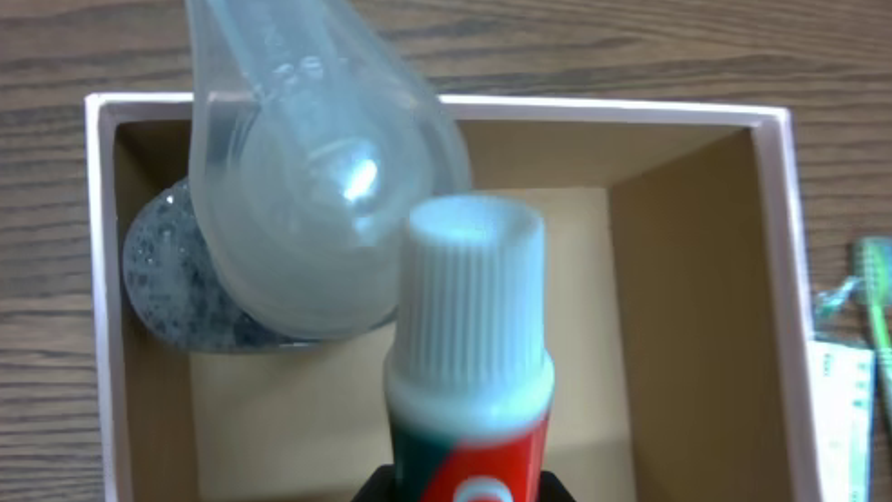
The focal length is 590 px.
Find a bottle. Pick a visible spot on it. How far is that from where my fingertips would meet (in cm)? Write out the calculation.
Where the fingertips would meet: pixel (464, 493), depth ≈ 9.5 cm
Bottle: pixel (470, 374), depth ≈ 6.5 cm
Ahead = object depth − fingertip depth = 6.5 − 9.5 = -3.0 cm
Right of the fingertips ≈ 0.1 cm
Down from the fingertips ≈ -2.4 cm
Total distance = √(ahead² + right² + down²) = √((-3.0)² + 0.1² + (-2.4)²) = 3.8 cm
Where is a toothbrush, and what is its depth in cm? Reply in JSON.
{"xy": [880, 265], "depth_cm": 31.5}
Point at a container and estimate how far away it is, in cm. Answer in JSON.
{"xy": [243, 435], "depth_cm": 21.9}
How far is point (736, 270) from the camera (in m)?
0.194
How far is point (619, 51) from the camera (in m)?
0.283
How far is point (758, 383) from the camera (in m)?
0.190
